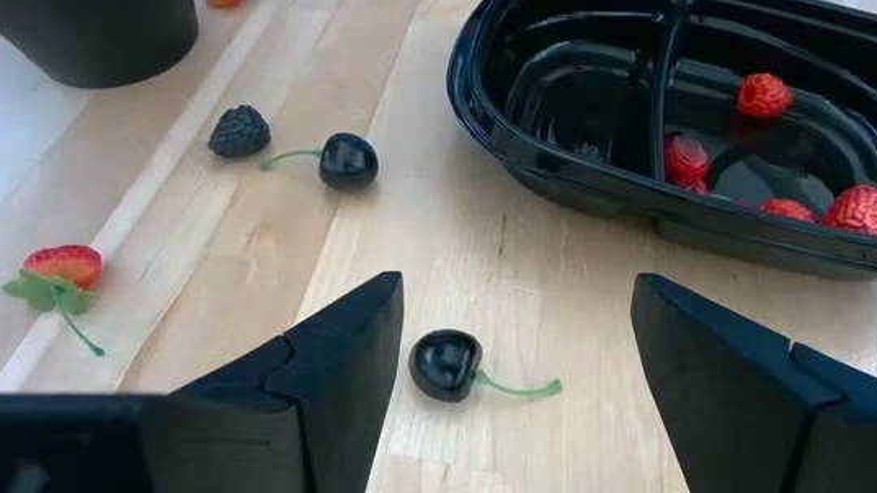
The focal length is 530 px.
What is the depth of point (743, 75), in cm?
29.2
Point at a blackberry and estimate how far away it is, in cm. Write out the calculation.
Pixel: (237, 131)
Endpoints: (219, 154), (260, 114)
Size in the image = sqrt((260 - 219)**2 + (154 - 114)**2) = 57 px
Real size ~ 2.6 cm
Distance from the camera = focal length * real size / size in the image = 530 * 2.6 / 57 = 24.2 cm
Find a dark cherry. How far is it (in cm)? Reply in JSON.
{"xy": [445, 363], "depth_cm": 18.0}
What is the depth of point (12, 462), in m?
0.035
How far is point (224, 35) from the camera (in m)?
0.298
